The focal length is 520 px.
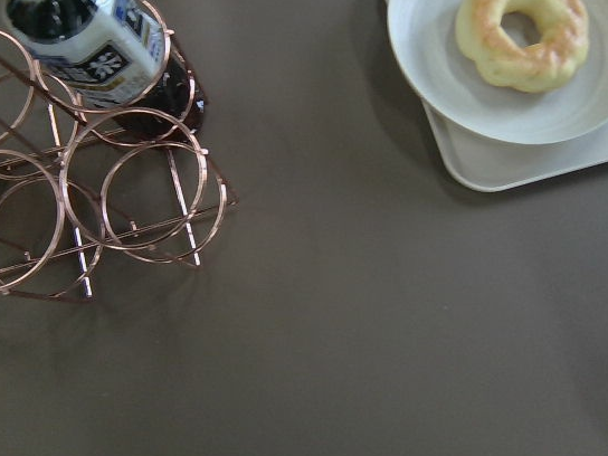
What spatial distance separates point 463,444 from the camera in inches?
14.82

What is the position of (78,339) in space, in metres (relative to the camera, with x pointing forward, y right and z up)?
(0.403, -0.175, -0.086)

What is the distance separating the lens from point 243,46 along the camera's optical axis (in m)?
0.445

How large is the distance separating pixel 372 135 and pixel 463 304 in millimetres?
150

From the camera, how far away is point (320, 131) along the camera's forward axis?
0.427 m

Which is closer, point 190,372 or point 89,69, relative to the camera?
point 89,69

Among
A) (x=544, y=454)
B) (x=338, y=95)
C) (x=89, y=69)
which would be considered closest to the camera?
(x=89, y=69)

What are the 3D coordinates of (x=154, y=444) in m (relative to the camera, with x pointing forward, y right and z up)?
(0.385, -0.110, -0.160)

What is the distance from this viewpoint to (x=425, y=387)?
1.262 ft

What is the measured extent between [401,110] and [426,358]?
0.197 m

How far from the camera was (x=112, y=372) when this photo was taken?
0.397 m

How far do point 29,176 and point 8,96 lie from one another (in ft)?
0.264

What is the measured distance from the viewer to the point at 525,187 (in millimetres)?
411

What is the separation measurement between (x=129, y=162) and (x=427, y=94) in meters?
0.247

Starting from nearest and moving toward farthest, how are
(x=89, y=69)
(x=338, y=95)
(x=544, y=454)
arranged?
(x=89, y=69) → (x=544, y=454) → (x=338, y=95)

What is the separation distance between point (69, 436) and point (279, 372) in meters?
0.164

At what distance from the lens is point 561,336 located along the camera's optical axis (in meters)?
0.388

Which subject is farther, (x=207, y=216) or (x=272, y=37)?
(x=272, y=37)

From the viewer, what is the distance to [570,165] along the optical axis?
40.9 centimetres

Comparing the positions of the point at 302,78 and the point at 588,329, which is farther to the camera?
the point at 302,78

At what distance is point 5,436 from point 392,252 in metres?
0.326

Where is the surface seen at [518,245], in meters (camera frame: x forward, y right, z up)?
(0.403, 0.164, -0.013)

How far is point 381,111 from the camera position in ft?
1.405
